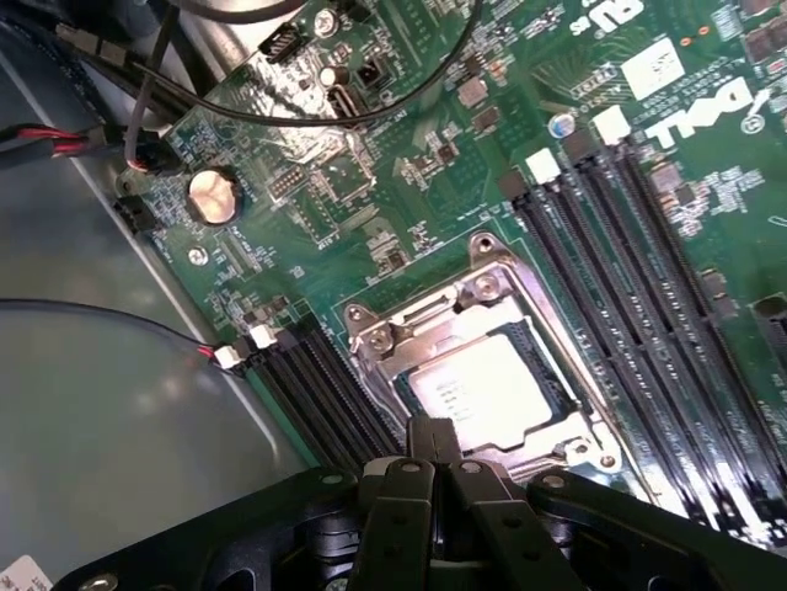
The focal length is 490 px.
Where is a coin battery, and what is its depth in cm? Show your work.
Position in the image: (210, 193)
Edge pixels: (214, 169), (214, 224)
Size in the image = 224 - 169 = 55 px
True size ≈ 2.1 cm
Distance from the camera = focal length × true size / size in the image = 490 × 2.1 / 55 = 18.7 cm
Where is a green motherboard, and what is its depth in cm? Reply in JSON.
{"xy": [406, 160], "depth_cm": 16.4}
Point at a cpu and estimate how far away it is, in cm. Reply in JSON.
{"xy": [486, 389], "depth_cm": 17.7}
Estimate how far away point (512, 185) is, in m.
0.14
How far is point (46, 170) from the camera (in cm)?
17.8
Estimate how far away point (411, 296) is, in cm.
18.1
